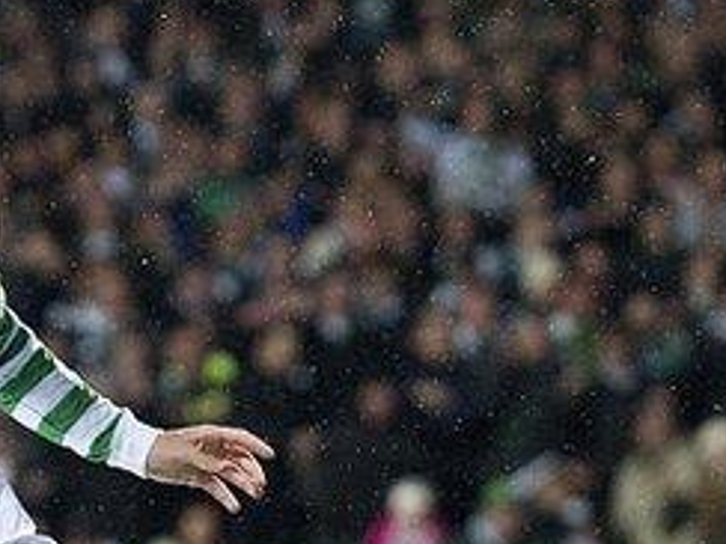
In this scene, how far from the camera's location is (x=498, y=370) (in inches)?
1146

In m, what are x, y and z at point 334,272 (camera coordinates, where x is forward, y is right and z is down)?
(30.35, -0.12, 0.00)

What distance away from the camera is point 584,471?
1128 inches

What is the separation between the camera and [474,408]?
29104 millimetres

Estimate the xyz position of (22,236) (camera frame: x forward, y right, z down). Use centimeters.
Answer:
(3235, -158, -17)

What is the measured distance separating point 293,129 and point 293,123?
0.23 feet

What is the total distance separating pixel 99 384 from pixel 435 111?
105 inches

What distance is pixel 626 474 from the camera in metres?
28.3

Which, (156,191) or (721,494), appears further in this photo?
(156,191)

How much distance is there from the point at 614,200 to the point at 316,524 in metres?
2.09

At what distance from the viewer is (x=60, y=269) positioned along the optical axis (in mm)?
31845

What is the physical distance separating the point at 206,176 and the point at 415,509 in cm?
423

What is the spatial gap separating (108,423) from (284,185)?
18806 millimetres

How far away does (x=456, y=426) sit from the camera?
29151 millimetres

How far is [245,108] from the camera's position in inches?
1298

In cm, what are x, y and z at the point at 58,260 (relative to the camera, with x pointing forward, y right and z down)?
(3186, -139, -5)

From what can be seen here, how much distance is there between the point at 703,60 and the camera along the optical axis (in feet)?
103

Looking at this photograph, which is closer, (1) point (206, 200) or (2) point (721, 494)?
(2) point (721, 494)

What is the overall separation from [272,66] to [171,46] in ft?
2.31

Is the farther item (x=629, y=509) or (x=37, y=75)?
(x=37, y=75)

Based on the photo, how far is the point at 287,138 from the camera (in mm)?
32735
